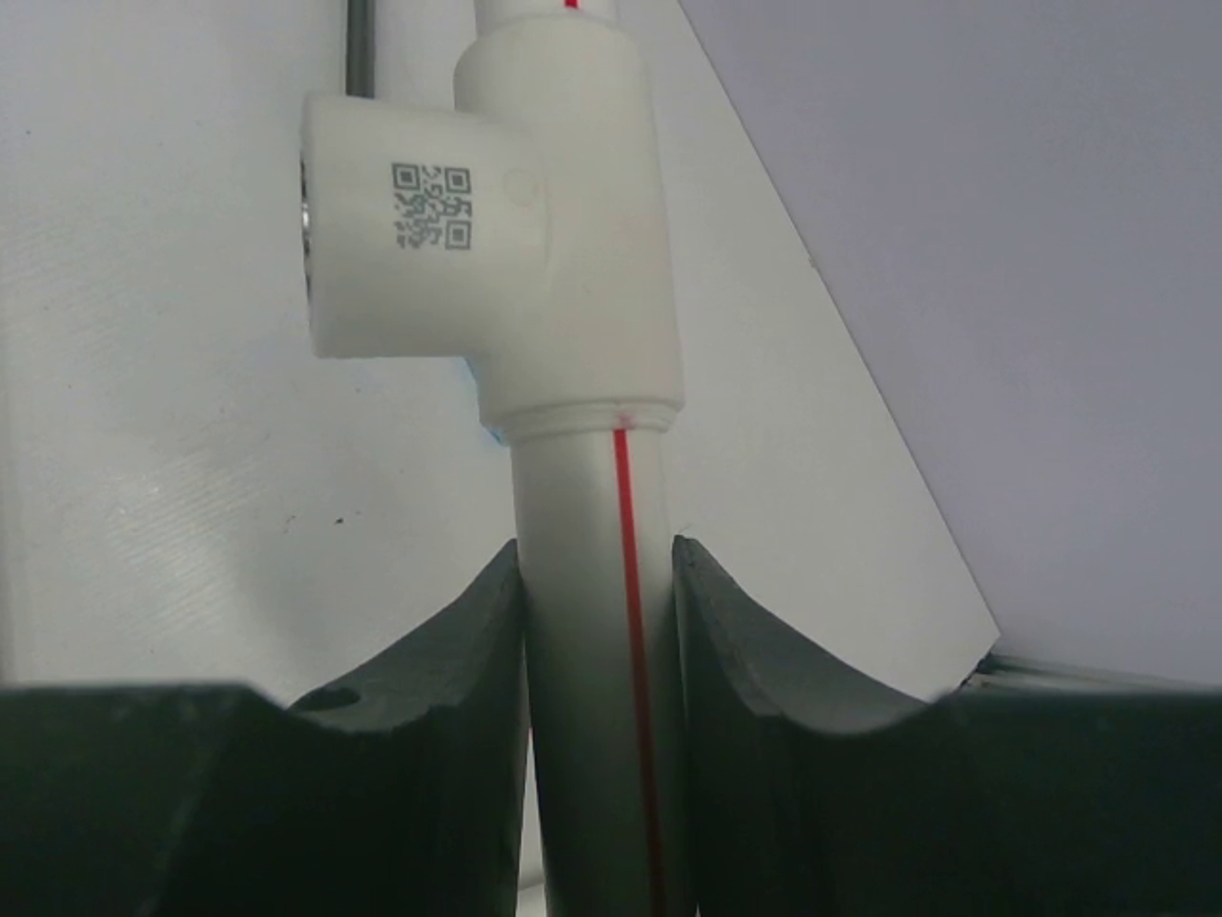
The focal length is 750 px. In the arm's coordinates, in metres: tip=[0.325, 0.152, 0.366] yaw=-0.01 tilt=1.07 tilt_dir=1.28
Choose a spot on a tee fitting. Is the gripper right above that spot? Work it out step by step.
Tee fitting: pixel (487, 211)
Spot straight below the gripper: (356, 559)
Offset right in the picture ~ -0.039 m (as if seen from straight overhead; perspective puts the point's pixel right of the landing spot)
Offset up in the picture ~ 0.045 m
Picture right, in the arm's axes = (cos(yaw), sin(yaw)) = (cos(-0.01), sin(-0.01)) = (1.000, -0.010)
Picture up, in the arm's axes = (-sin(yaw), cos(yaw)) = (0.010, 1.000)
Move = offset right * picture right + offset up * picture up = -0.039 * (1.000, -0.010) + 0.045 * (0.010, 1.000) = (-0.039, 0.045) m
New position = tip + move = (0.325, 0.152) + (-0.039, 0.045) = (0.286, 0.197) m
Length of the move = sqrt((-0.039)**2 + 0.045**2) = 0.060 m
Lined up (within 0.02 m)? 0.060 >= 0.02, so no
